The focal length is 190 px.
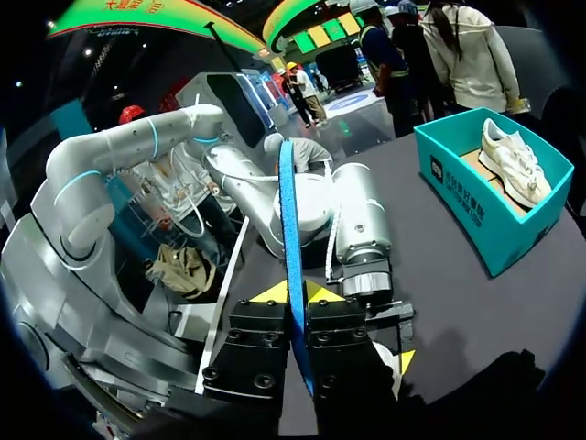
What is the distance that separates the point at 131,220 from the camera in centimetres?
153.6

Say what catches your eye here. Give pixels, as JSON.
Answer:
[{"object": "insole", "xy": [290, 220]}]

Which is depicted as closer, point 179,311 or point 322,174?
point 322,174

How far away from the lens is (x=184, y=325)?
0.761 meters

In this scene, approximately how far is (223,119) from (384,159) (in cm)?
53.7

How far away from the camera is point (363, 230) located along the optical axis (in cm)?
28.8

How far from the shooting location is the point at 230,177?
426mm

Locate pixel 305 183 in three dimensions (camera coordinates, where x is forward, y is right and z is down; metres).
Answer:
(0.347, 0.014, -0.049)

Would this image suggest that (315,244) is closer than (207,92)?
Yes

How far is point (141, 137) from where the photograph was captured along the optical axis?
28.2 centimetres

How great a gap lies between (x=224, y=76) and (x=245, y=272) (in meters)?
6.252

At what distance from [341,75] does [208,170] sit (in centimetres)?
657.1

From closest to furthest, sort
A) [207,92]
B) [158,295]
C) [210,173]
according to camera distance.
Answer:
[210,173] < [158,295] < [207,92]

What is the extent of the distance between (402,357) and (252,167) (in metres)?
0.481

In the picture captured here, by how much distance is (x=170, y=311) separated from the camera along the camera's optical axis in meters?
0.825

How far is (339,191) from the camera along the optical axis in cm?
34.6

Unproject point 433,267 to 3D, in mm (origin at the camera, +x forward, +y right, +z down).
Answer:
(284, 252, 104)

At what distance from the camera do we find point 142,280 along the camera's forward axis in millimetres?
775
